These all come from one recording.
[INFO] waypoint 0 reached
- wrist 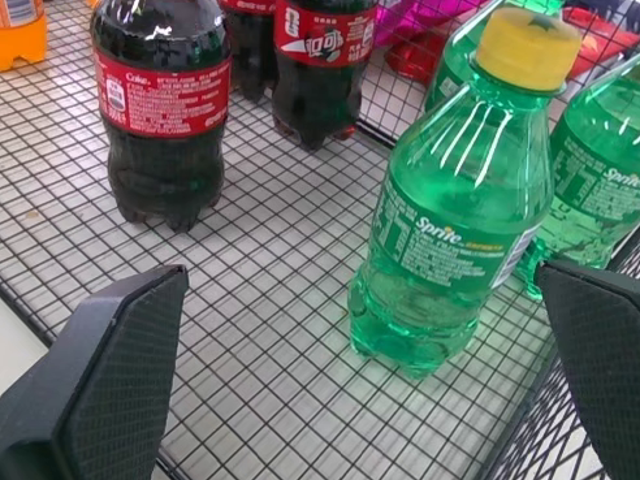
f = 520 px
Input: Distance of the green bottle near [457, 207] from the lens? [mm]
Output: 177 mm.
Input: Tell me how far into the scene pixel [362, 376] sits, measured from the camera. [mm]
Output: 248 mm.
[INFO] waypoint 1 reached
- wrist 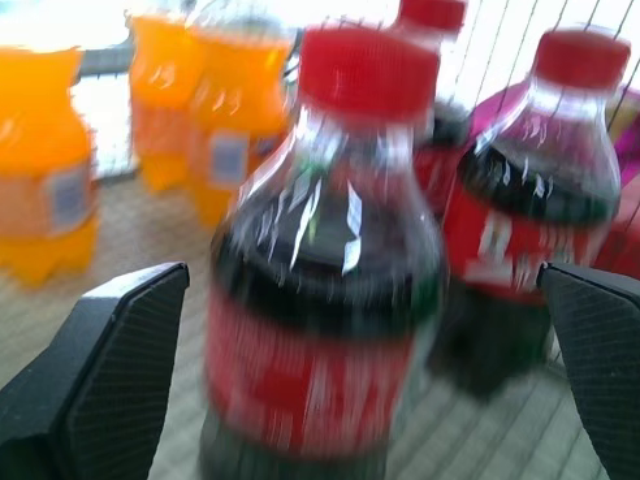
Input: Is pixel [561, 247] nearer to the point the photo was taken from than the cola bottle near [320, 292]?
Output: No.
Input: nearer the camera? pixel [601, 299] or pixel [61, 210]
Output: Pixel [601, 299].
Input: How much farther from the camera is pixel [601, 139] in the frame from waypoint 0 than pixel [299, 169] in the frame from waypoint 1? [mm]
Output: 104 mm.
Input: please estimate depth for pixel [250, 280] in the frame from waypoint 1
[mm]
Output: 125 mm.
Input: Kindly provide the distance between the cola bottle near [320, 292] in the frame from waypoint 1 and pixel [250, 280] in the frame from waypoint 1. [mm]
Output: 18 mm.
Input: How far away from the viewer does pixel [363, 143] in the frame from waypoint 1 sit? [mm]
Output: 123 mm.
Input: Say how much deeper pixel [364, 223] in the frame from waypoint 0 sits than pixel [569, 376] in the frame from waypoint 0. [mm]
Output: 238 mm.
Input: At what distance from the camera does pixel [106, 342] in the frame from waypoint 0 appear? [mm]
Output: 69 mm.
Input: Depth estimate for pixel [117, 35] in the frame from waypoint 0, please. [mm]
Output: 218 mm.
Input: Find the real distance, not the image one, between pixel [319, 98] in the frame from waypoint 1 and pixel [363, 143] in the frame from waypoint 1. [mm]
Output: 15 mm.
